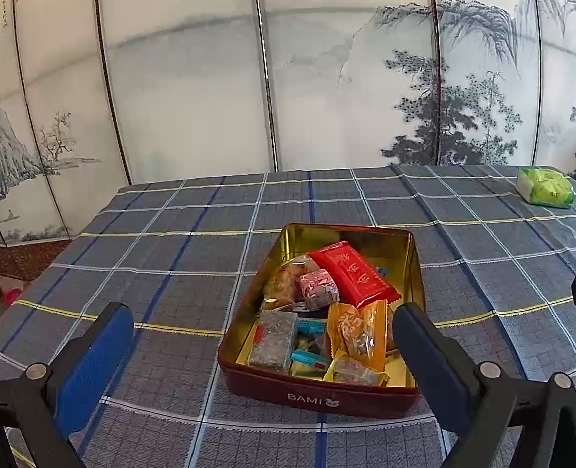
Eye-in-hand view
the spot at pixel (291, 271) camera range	35.2 centimeters.
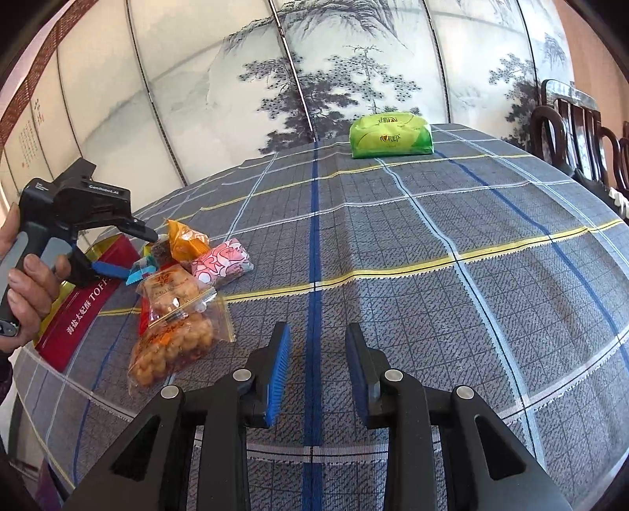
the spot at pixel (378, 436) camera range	8.5 centimeters.
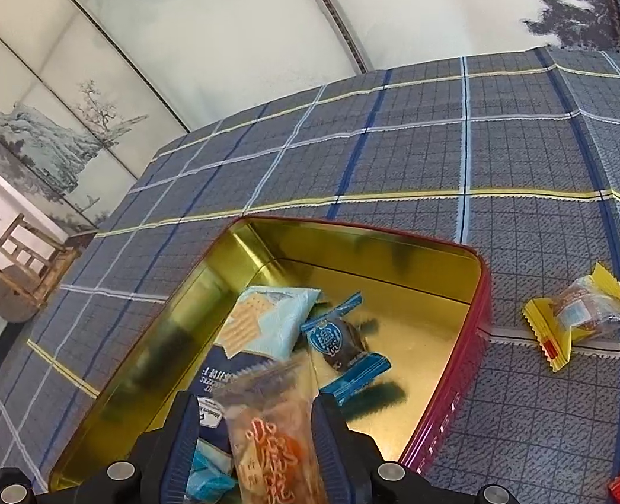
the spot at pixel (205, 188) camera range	44.7 centimeters.
